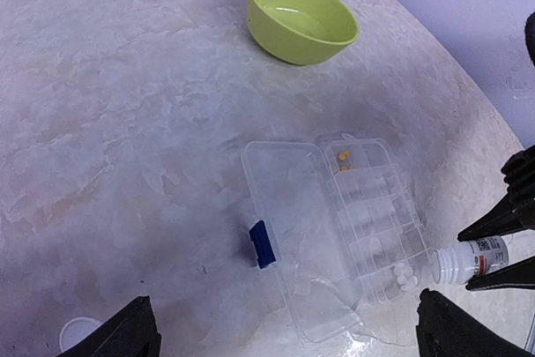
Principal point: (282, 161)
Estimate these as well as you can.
- Starting at the gripper's fingertips, how far do you go along each camera axis (x right, y down, z forward) to get to the small dark blue clip? Answer in m as x, y, z.
= (-0.011, 0.004, 0.082)
- In the camera frame (x right, y down, z forward), what are the coordinates of the white bottle if the origin is placed at the point where the gripper's fingertips meet? Use m.
= (0.134, 0.017, 0.087)
